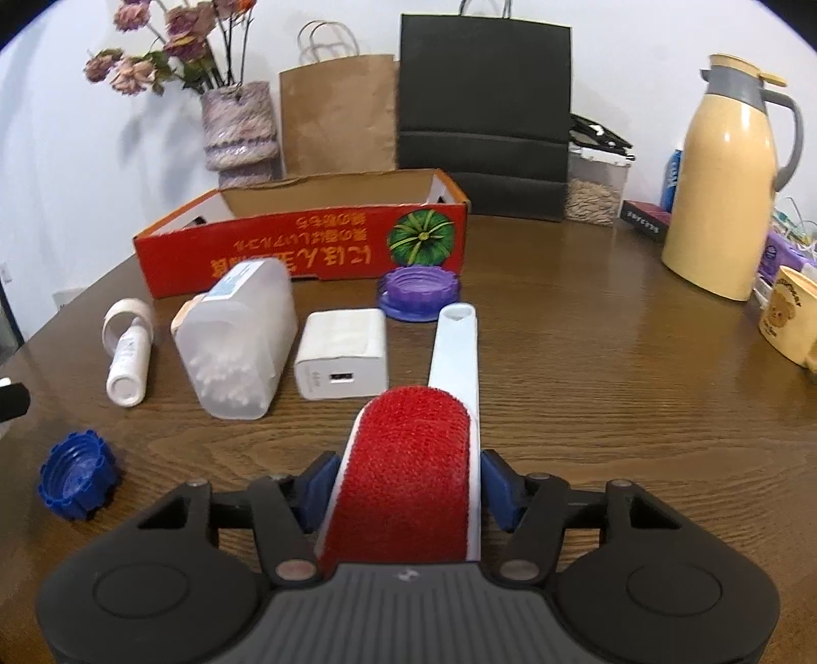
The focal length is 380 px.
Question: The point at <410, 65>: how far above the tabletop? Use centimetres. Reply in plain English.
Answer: Its height is 23.3 centimeters.

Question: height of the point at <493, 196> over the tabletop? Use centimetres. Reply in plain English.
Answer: Its height is 3.0 centimeters.

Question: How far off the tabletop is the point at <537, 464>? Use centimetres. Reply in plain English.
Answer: It's 0.0 centimeters up.

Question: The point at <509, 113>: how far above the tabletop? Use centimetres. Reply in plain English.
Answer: Its height is 16.3 centimeters.

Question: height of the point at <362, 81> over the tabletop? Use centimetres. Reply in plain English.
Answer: It's 21.5 centimeters up.

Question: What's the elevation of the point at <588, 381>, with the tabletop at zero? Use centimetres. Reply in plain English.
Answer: Its height is 0.0 centimeters.

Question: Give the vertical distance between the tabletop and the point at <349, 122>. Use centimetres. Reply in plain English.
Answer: It's 14.3 centimeters up.

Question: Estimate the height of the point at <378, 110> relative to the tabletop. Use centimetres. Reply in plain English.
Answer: It's 16.2 centimeters up.

